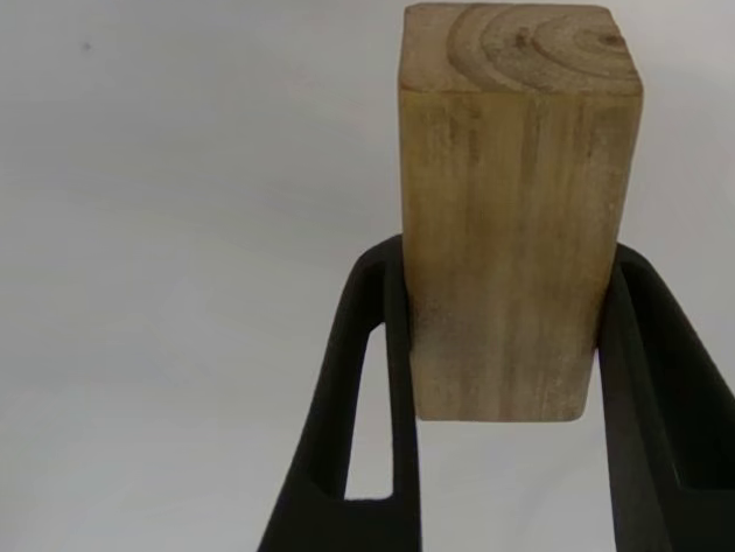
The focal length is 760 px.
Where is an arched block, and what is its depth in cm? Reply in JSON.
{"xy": [519, 202], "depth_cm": 9.7}
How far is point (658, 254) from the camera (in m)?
0.24
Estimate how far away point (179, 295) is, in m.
0.22
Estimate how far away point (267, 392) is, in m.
0.25
